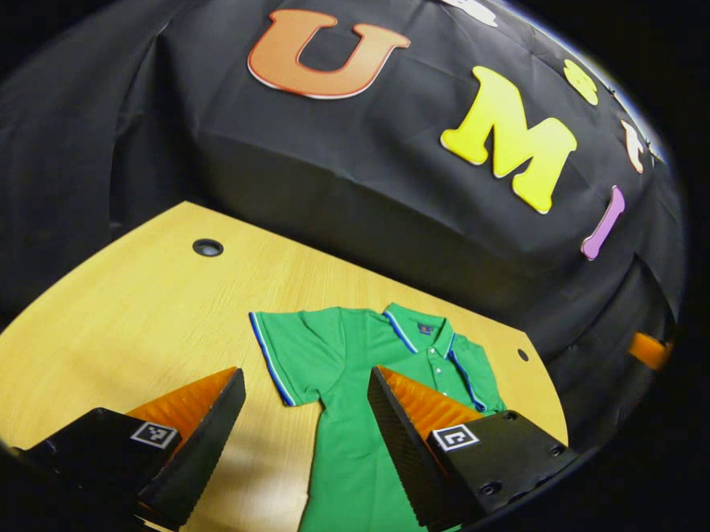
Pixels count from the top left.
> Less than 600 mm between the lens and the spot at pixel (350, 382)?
yes
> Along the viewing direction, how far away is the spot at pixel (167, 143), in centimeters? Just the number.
37.1
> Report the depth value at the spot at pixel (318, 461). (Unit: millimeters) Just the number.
158
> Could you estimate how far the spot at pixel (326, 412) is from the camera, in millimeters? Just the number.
212
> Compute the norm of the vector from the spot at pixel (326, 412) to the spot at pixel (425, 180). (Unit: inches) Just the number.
17.9
